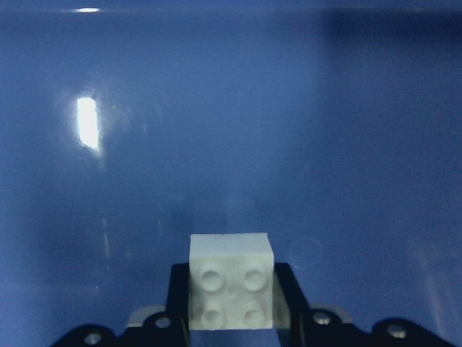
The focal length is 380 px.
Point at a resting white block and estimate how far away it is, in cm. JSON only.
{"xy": [229, 264], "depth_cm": 14.3}
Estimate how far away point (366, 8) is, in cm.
15.7
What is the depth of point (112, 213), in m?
0.177
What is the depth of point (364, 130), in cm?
16.8
